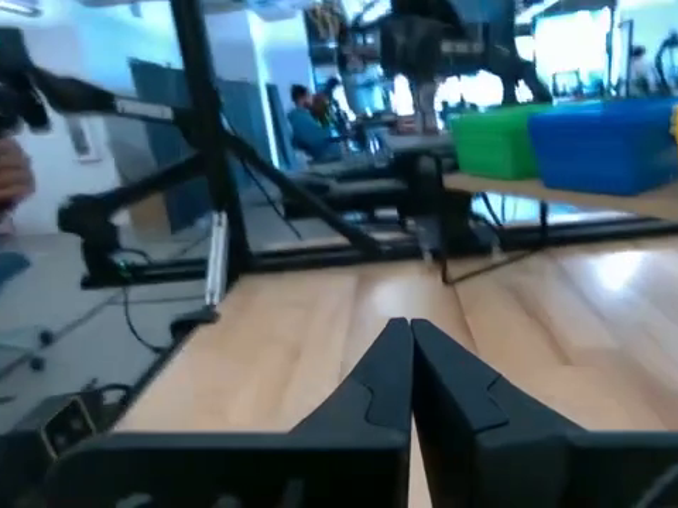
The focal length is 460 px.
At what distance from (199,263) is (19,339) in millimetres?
2811

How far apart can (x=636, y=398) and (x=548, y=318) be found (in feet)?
0.493

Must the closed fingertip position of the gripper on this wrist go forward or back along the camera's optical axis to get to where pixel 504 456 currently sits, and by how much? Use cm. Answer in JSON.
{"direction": "back", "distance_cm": 5.6}

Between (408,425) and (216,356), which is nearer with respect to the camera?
(408,425)

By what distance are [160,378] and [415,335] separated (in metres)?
0.454

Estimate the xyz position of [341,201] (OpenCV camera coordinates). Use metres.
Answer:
(0.008, -0.124, 1.079)

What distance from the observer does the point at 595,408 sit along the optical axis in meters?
0.340

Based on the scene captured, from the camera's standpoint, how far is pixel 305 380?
17.38 inches

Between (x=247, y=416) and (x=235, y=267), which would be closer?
(x=247, y=416)

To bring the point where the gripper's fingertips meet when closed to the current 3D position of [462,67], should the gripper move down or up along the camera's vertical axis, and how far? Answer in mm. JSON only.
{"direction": "up", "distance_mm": 256}

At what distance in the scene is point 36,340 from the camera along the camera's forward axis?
9.698 feet

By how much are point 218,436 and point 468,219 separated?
0.700m

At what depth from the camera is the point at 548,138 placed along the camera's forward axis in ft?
1.372

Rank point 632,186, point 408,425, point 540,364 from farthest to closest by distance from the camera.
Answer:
point 540,364 > point 632,186 > point 408,425

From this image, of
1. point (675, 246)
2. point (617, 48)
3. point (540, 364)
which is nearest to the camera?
point (540, 364)

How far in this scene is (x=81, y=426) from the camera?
376 millimetres

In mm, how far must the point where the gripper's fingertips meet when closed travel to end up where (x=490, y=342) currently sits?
384

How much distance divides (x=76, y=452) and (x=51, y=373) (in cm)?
294.9

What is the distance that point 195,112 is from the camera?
0.710 metres

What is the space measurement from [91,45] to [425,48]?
15.242ft

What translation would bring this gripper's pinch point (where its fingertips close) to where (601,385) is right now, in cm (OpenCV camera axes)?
(20.1, 9.1, 25.7)

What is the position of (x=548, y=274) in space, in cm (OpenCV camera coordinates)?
(28.5, 2.8, 60.1)

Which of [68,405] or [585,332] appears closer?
[68,405]

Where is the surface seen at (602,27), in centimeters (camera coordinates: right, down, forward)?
(211.2, -181.7, 350.9)

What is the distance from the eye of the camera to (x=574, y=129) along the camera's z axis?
1.277ft

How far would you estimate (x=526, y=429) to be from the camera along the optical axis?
5.6 centimetres

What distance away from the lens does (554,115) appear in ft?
1.330
